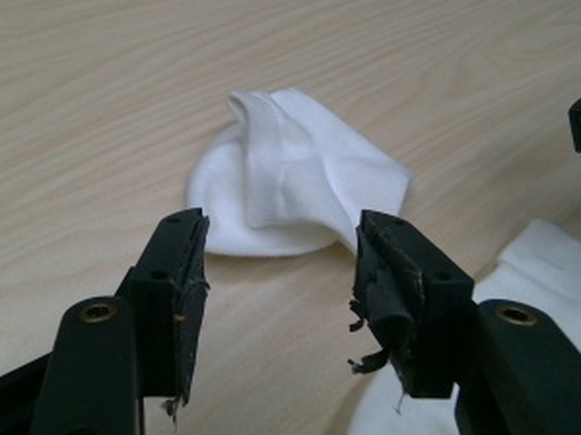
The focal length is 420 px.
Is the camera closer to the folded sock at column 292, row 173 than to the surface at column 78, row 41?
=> Yes.
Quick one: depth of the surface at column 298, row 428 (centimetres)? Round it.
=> Roughly 14 cm.
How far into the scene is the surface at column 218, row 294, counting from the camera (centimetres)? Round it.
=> It's about 16 cm away.
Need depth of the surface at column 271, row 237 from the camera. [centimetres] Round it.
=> 17 cm, roughly.
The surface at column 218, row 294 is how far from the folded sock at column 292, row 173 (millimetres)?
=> Estimated: 57 mm.
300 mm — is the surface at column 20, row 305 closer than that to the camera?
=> Yes.
